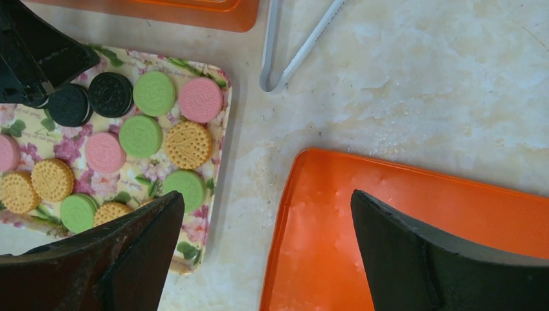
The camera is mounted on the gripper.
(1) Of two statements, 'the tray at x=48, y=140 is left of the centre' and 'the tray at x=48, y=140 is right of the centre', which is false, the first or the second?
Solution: The second.
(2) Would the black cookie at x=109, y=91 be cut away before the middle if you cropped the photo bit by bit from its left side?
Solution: Yes.
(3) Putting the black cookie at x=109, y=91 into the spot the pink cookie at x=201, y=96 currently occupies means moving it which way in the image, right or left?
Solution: Right.
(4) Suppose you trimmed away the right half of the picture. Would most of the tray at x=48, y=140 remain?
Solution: Yes.
